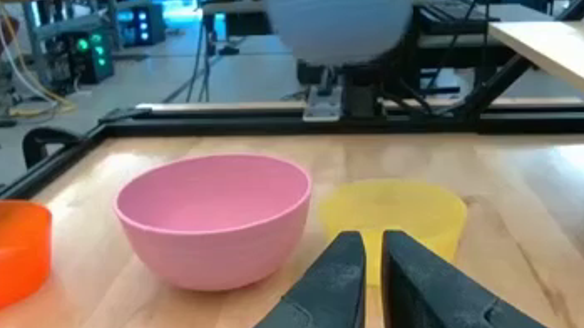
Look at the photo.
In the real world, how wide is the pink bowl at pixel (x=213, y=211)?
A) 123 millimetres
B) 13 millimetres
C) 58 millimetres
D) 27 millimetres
A) 123 millimetres
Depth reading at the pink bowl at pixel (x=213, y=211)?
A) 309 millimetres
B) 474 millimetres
B) 474 millimetres
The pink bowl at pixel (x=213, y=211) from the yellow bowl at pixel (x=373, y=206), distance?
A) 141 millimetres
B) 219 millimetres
A) 141 millimetres
